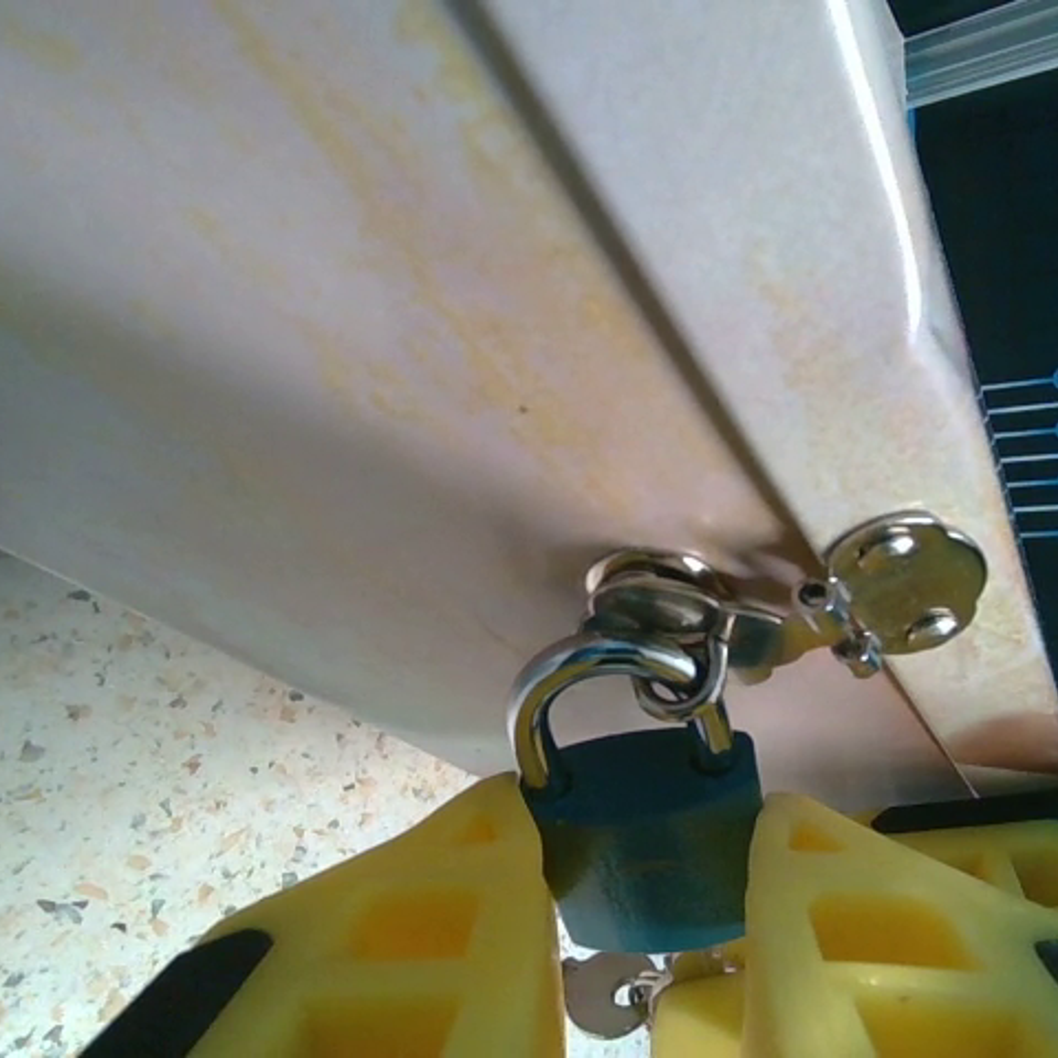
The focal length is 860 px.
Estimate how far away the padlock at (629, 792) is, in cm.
8.3
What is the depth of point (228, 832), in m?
0.139
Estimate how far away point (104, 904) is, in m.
0.122
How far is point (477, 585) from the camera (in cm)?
8.3
